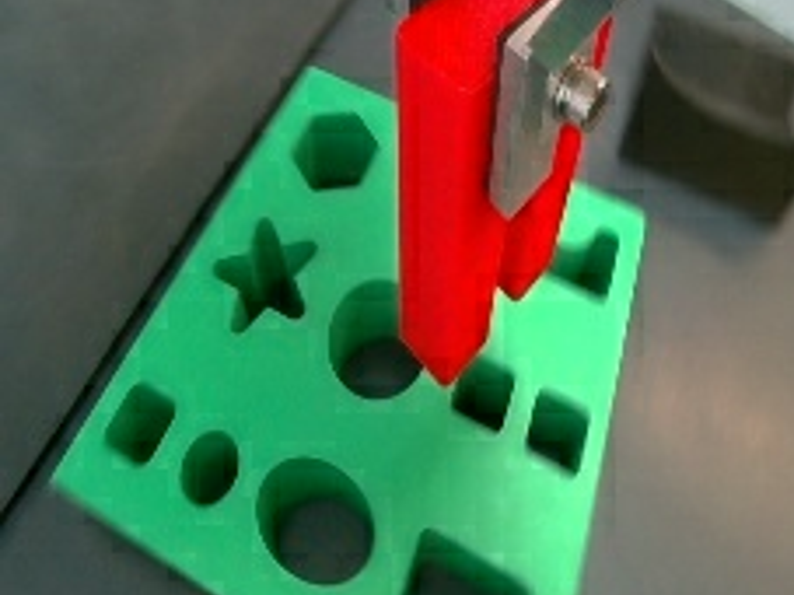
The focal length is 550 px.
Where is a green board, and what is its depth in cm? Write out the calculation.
Position in the image: (257, 400)
Endpoints: (186, 263), (593, 510)
Span in pixels = √((593 − 186)² + (510 − 263)²) = 476 px
Real span ≈ 22.9 cm
Distance = focal length × real span / span in pixels = 550 × 22.9 / 476 = 26.5 cm
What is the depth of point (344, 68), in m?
0.447
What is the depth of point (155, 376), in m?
0.269
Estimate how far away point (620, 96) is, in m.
0.442
